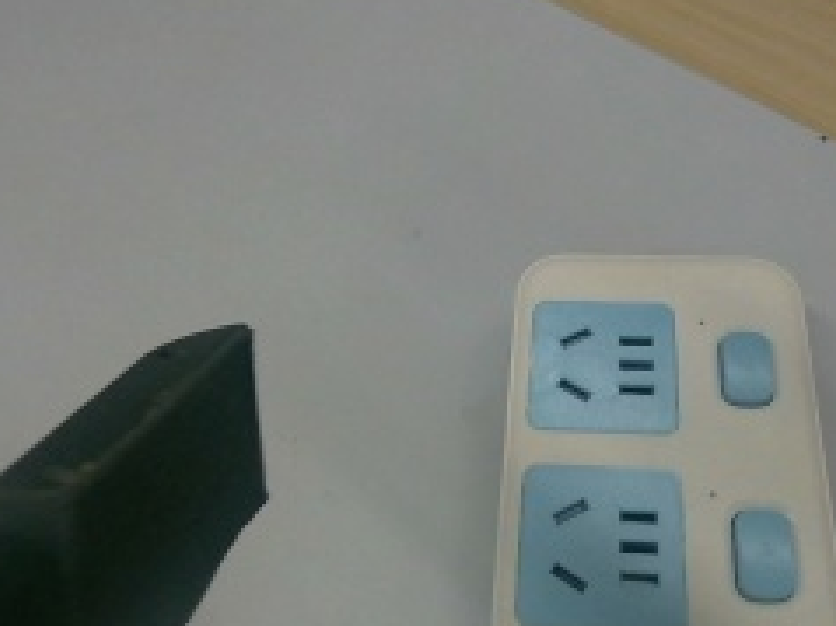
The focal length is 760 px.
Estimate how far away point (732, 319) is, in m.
0.181
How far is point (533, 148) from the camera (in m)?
0.255
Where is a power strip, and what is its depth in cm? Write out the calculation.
Location: (669, 617)
Edges: (501, 496), (827, 496)
Span in the image = 827 - 501 = 326 px
Physical span ≈ 6.8 cm
Distance from the camera = focal length * physical span / span in the image = 760 * 6.8 / 326 = 15.9 cm
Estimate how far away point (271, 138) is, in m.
0.268
